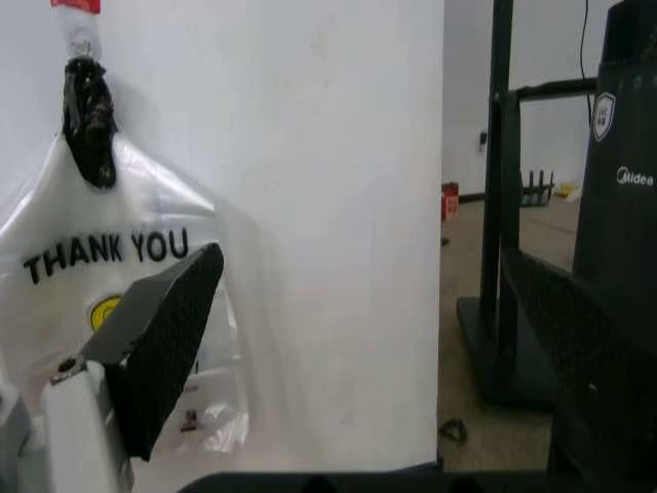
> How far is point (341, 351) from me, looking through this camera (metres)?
I'd estimate 0.554 m.
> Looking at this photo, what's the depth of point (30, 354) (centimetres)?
It's 45.1 cm away.
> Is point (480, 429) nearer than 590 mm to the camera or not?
no
